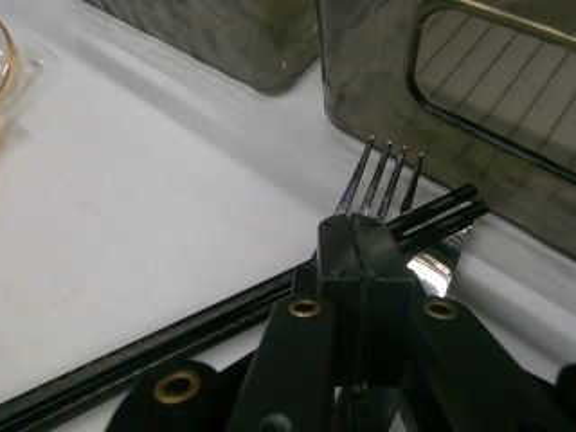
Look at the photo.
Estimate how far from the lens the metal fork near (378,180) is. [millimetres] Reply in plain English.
The metal fork near (378,180) appears at a camera distance of 130 mm.
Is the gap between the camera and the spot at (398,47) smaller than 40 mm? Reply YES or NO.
NO
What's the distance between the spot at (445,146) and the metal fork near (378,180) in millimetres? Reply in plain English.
In the real scene, the spot at (445,146) and the metal fork near (378,180) are separated by 27 mm, point to point.
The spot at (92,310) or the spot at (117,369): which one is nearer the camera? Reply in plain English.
Comparing the spot at (92,310) and the spot at (117,369), the smaller distance from the camera belongs to the spot at (117,369).
